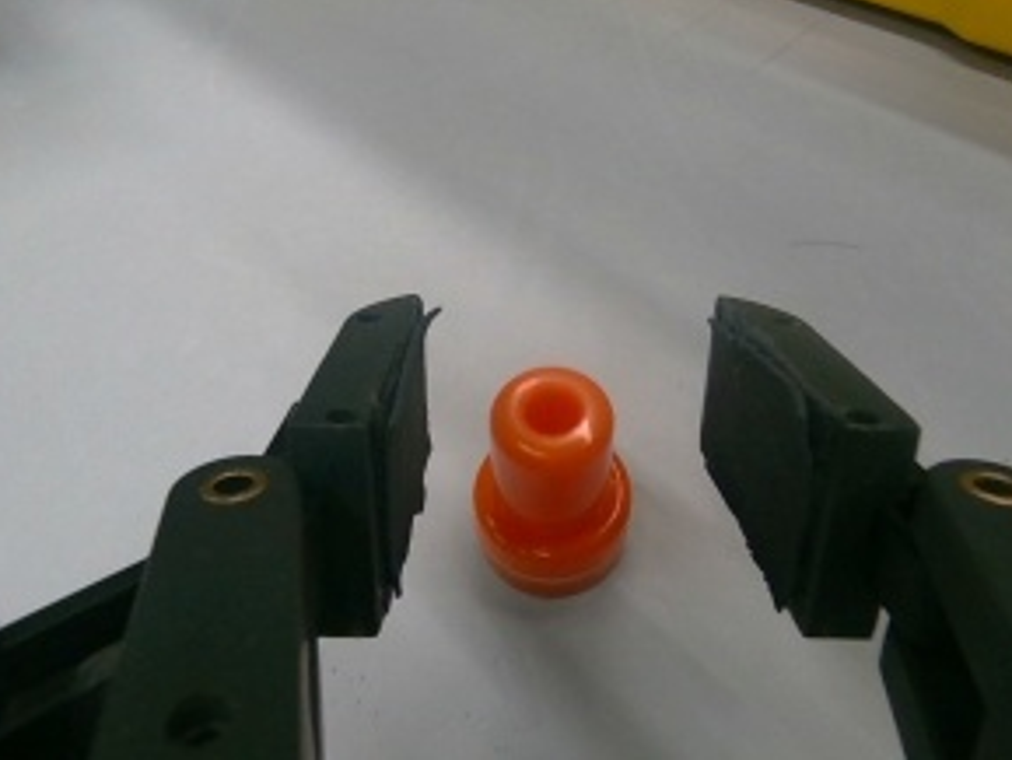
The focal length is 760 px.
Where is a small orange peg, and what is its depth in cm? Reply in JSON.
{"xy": [551, 495], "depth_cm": 10.2}
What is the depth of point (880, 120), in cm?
20.6
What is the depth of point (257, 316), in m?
0.175
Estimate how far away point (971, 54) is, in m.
0.223
